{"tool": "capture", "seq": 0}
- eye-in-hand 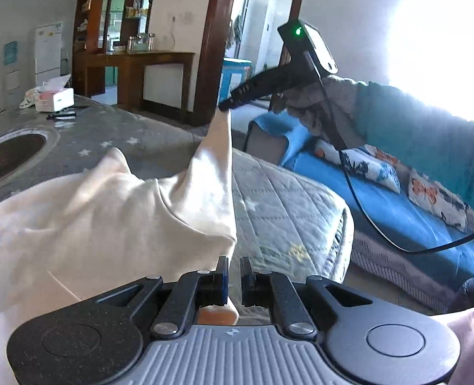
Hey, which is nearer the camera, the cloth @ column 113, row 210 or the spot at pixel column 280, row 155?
the cloth @ column 113, row 210
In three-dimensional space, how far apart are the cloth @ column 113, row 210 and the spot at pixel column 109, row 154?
82 mm
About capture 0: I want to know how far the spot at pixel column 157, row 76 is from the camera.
2258 mm
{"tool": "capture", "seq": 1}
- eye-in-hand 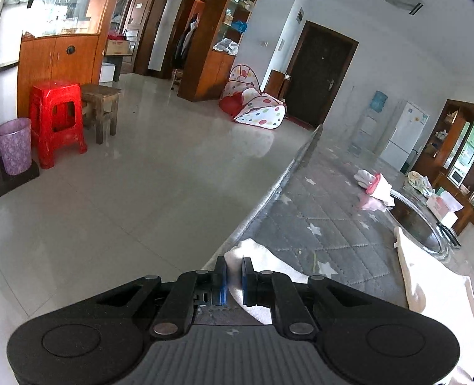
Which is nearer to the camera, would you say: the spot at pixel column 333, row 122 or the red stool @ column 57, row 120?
the red stool @ column 57, row 120
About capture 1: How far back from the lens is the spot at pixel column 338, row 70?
3607 mm
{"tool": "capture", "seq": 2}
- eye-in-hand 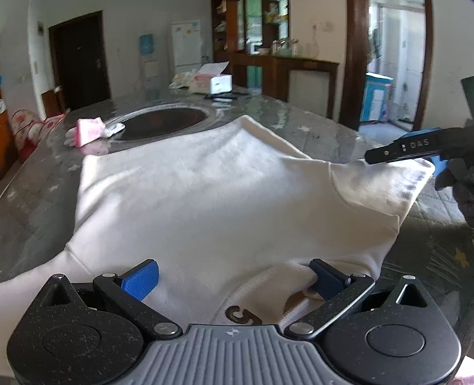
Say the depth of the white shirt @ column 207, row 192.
226 mm
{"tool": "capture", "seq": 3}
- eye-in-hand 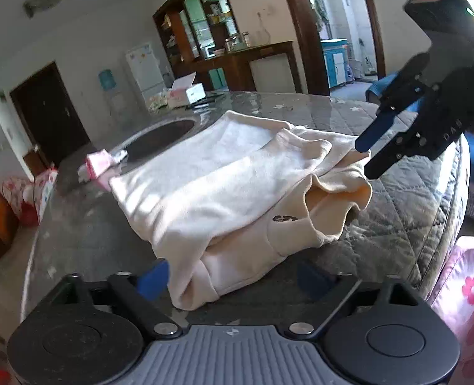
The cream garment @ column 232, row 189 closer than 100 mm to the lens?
no
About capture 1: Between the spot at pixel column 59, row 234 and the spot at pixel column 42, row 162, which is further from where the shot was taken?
the spot at pixel column 42, row 162
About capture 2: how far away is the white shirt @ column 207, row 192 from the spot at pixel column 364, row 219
151 mm
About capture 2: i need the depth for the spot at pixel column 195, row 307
125 mm
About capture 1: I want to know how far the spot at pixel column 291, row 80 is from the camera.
4028 mm
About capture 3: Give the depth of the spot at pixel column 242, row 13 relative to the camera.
2068 mm
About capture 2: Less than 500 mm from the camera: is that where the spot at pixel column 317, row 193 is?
yes
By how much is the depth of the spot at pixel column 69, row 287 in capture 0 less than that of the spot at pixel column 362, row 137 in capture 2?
245 mm
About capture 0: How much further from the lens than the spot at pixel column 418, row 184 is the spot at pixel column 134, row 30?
1157 mm
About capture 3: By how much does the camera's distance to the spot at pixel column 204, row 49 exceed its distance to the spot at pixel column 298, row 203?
3467 mm
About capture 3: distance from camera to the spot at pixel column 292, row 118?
401 mm
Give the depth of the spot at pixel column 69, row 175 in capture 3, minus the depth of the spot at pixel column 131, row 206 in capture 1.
-562 mm
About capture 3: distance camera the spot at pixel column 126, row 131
756 mm
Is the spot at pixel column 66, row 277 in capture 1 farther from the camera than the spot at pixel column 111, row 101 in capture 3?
no
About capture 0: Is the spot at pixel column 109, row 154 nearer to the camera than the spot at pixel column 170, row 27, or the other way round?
the spot at pixel column 109, row 154
